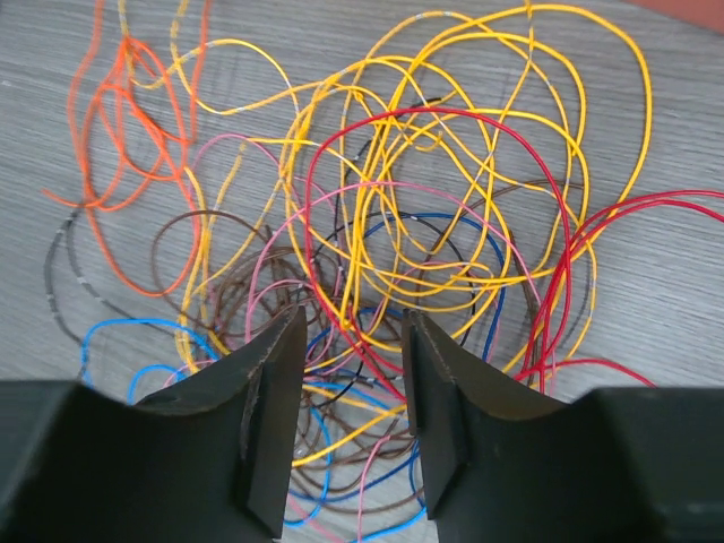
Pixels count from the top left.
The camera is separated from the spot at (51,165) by 29.9 cm.
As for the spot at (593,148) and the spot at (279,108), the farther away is the spot at (279,108).
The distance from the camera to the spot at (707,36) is 18.7 cm.
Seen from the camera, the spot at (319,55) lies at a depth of 23.9 cm.
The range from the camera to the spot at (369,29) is 23.1 cm.
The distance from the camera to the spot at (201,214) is 26.4 cm.
